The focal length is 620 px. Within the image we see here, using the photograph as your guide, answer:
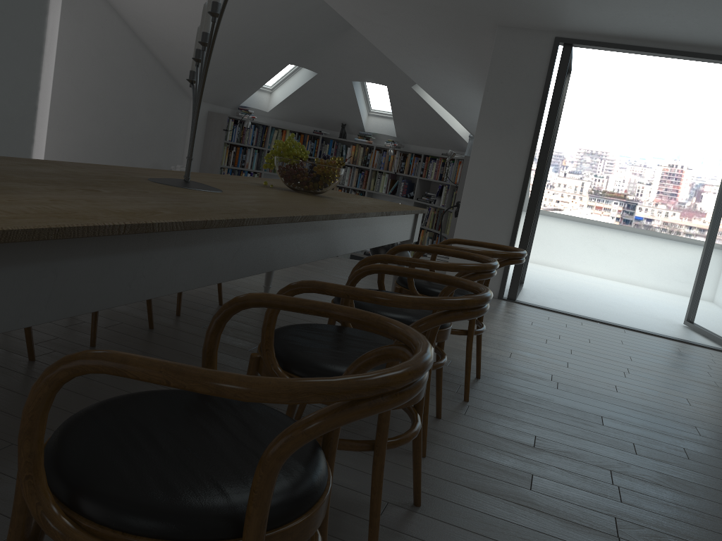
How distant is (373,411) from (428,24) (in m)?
5.70

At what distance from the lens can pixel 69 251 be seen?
1.13m

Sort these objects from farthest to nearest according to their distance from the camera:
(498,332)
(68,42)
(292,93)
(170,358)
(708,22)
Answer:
(292,93) → (68,42) → (708,22) → (498,332) → (170,358)

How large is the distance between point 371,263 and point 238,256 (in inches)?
23.1

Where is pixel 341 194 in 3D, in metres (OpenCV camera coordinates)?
(-0.12, -0.34, 3.71)

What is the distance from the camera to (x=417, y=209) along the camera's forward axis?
3.57 meters

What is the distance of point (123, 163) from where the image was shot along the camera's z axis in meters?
8.18

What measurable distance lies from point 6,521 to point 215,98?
8.52 m

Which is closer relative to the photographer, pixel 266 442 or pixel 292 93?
pixel 266 442

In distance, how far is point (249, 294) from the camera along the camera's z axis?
1279mm

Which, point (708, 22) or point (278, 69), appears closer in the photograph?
point (708, 22)

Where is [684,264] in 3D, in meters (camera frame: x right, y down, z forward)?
(4.60, 0.18, 8.89)

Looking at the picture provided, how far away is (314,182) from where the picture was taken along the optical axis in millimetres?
2977

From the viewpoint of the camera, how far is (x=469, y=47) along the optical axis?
6114mm

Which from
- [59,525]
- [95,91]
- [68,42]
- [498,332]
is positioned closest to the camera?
[59,525]

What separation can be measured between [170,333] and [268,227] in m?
1.47

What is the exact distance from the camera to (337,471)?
2038 mm

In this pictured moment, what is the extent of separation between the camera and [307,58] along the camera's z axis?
912 centimetres

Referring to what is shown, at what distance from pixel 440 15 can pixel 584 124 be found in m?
17.2

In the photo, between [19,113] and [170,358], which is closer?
[170,358]

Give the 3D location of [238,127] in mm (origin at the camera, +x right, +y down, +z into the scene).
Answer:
(-1911, -1937, 9761)

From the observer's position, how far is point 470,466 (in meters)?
2.25

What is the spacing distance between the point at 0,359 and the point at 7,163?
0.93 metres
